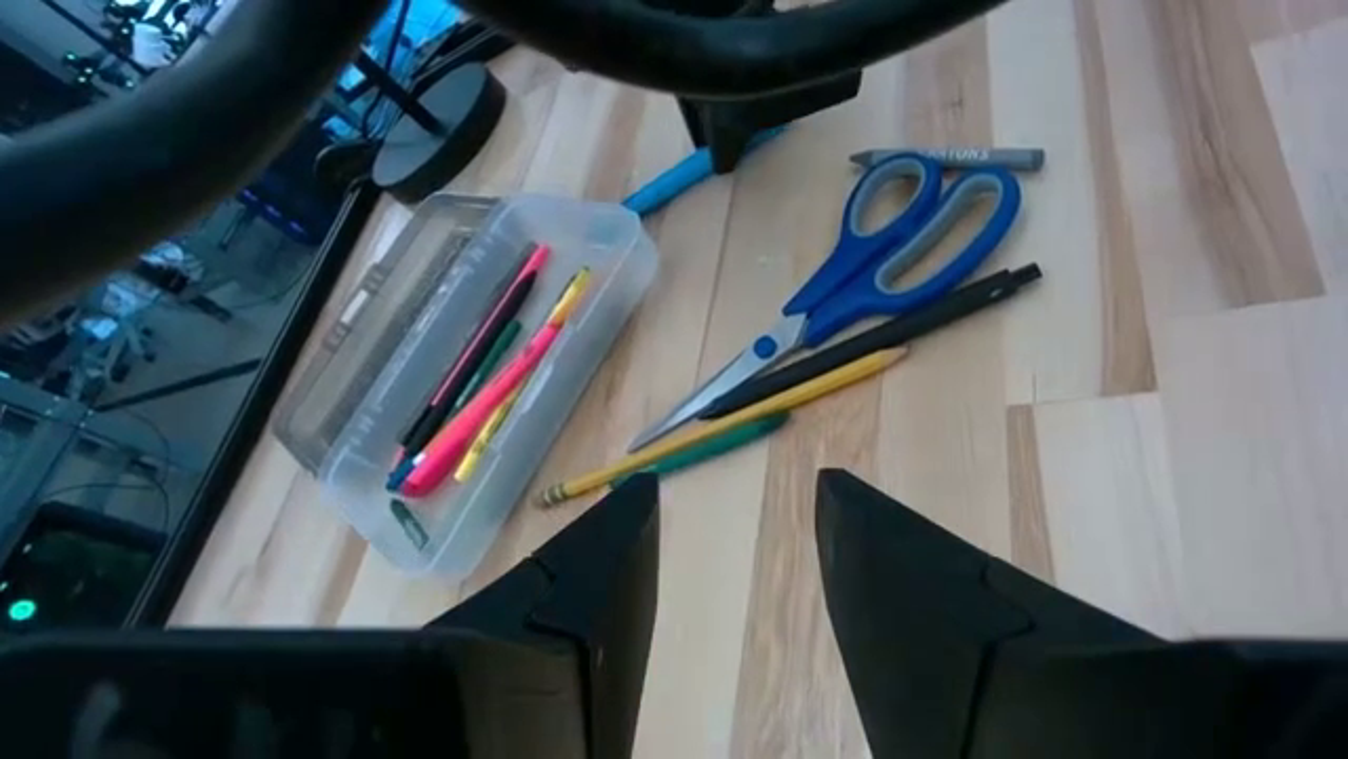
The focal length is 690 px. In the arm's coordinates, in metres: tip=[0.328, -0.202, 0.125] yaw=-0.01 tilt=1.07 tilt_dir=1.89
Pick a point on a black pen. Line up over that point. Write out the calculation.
Black pen: at (995, 287)
Going straight down, the gripper lands at: (945, 681)
Gap right in the picture ≈ 0.050 m
Gap up in the picture ≈ 0.127 m
Picture right, in the arm's axes = (cos(yaw), sin(yaw)) = (cos(-0.01), sin(-0.01)) = (1.000, -0.010)
Picture up, in the arm's axes = (-sin(yaw), cos(yaw)) = (0.010, 1.000)
Move = gap right × picture right + gap up × picture up = 0.050 × (1.000, -0.010) + 0.127 × (0.010, 1.000) = (0.051, 0.127) m
Target = tip + move = (0.328, -0.202) + (0.051, 0.127) = (0.379, -0.075) m
Length of the move = √(0.051² + 0.127²) = 0.137 m
Lined up before the move (within 0.02 m)? 0.137 ≥ 0.02, so no
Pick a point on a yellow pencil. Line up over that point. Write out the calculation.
Yellow pencil: at (864, 367)
Going straight down, the gripper lands at: (945, 681)
Gap right in the picture ≈ -0.003 m
Gap up in the picture ≈ 0.114 m
Picture right, in the arm's axes = (cos(yaw), sin(yaw)) = (cos(-0.01), sin(-0.01)) = (1.000, -0.010)
Picture up, in the arm's axes = (-sin(yaw), cos(yaw)) = (0.010, 1.000)
Move = gap right × picture right + gap up × picture up = -0.003 × (1.000, -0.010) + 0.114 × (0.010, 1.000) = (-0.002, 0.114) m
Target = tip + move = (0.328, -0.202) + (-0.002, 0.114) = (0.326, -0.088) m
Length of the move = √((-0.002)² + 0.114²) = 0.114 m
Lined up before the move (within 0.02 m)? 0.114 ≥ 0.02, so no
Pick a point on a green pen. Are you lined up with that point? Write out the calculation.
Green pen: at (761, 429)
Going straight down, the gripper lands at: (945, 681)
Gap right in the picture ≈ -0.050 m
Gap up in the picture ≈ 0.104 m
Picture right, in the arm's axes = (cos(yaw), sin(yaw)) = (cos(-0.01), sin(-0.01)) = (1.000, -0.010)
Picture up, in the arm's axes = (-sin(yaw), cos(yaw)) = (0.010, 1.000)
Move = gap right × picture right + gap up × picture up = -0.050 × (1.000, -0.010) + 0.104 × (0.010, 1.000) = (-0.049, 0.104) m
Target = tip + move = (0.328, -0.202) + (-0.049, 0.104) = (0.279, -0.098) m
Length of the move = √((-0.049)² + 0.104²) = 0.115 m
Lined up (within 0.02 m)? 0.115 ≥ 0.02, so no
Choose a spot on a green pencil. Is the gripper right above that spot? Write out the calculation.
Green pencil: at (485, 370)
Going straight down, the gripper lands at: (945, 681)
Gap right in the picture ≈ -0.224 m
Gap up in the picture ≈ 0.200 m
Picture right, in the arm's axes = (cos(yaw), sin(yaw)) = (cos(-0.01), sin(-0.01)) = (1.000, -0.010)
Picture up, in the arm's axes = (-sin(yaw), cos(yaw)) = (0.010, 1.000)
Move = gap right × picture right + gap up × picture up = -0.224 × (1.000, -0.010) + 0.200 × (0.010, 1.000) = (-0.222, 0.202) m
Target = tip + move = (0.328, -0.202) + (-0.222, 0.202) = (0.106, 0.000) m
Length of the move = √((-0.222)² + 0.202²) = 0.300 m
Lined up (within 0.02 m)? 0.300 ≥ 0.02, so no
